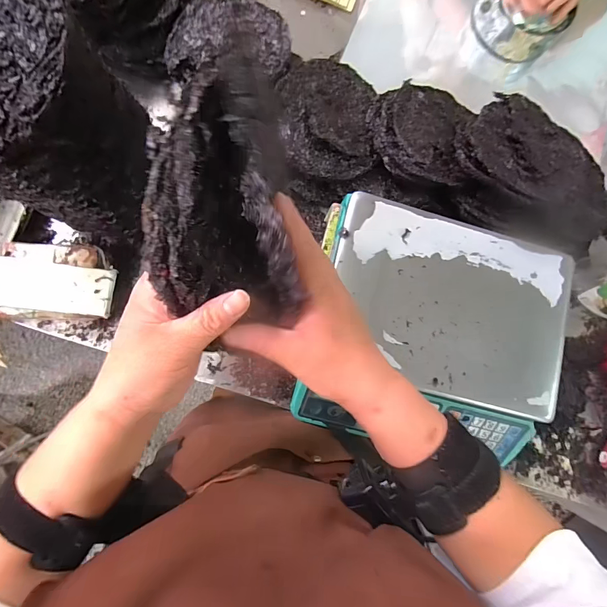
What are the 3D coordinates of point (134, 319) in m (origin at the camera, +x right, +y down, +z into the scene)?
(-0.099, 0.009, 0.206)

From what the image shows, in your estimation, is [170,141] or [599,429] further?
[599,429]

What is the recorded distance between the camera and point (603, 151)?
771 millimetres

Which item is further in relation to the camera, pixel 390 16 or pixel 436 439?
pixel 390 16

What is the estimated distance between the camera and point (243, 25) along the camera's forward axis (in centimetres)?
60.4

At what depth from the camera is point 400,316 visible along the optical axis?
17.76 inches

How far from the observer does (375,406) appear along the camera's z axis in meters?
0.241

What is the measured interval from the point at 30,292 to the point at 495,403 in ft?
2.222

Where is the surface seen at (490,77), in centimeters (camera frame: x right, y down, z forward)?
(42.5, -51.4, 79.9)

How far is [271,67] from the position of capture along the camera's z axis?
595mm

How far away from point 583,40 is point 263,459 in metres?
1.287

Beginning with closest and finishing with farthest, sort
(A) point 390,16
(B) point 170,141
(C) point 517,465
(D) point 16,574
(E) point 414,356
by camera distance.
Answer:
(B) point 170,141, (D) point 16,574, (E) point 414,356, (C) point 517,465, (A) point 390,16

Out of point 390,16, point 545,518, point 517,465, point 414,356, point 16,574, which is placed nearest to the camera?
point 16,574

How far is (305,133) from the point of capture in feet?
1.909

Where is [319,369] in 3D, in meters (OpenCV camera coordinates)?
(0.011, 0.044, 0.234)

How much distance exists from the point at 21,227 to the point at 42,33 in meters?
0.353

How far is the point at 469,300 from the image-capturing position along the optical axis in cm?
47.2

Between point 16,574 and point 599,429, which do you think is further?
point 599,429

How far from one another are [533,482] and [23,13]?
37.92 inches

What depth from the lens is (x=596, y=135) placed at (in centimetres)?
80.1

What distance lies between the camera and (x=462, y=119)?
64.8 centimetres

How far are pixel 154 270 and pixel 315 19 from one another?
777 millimetres

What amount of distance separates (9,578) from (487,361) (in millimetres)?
490
